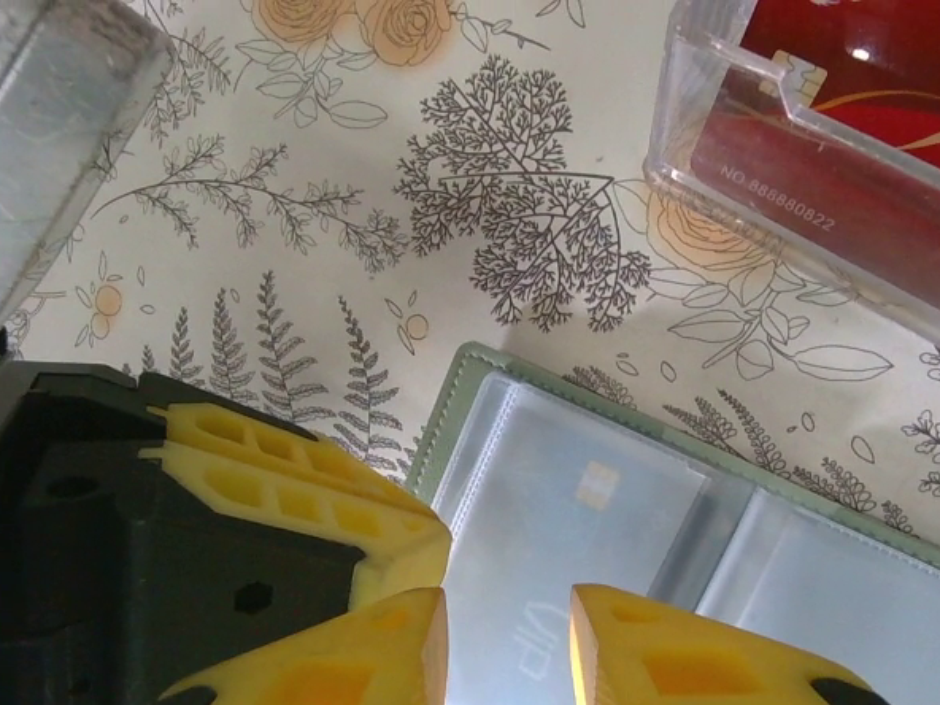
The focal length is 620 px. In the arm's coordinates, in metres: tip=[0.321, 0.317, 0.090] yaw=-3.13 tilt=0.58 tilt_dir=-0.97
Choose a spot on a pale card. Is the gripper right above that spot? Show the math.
Pale card: pixel (569, 508)
Where the gripper would land: (595, 532)
Offset right in the image ≈ -0.007 m
Offset up in the image ≈ 0.005 m
Image right, in the arm's axes = (cos(yaw), sin(yaw)) = (cos(-3.13), sin(-3.13)) = (-1.000, -0.012)
Image up, in the arm's axes = (-sin(yaw), cos(yaw)) = (0.012, -1.000)
Move = offset right × image right + offset up × image up = -0.007 × (-1.000, -0.012) + 0.005 × (0.012, -1.000) = (0.007, -0.005) m
Goal = tip + move = (0.321, 0.317) + (0.007, -0.005) = (0.328, 0.312) m
Distance to move = √(0.007² + (-0.005)²) = 0.009 m
Lined up (within 0.02 m)? 0.009 < 0.02, so yes
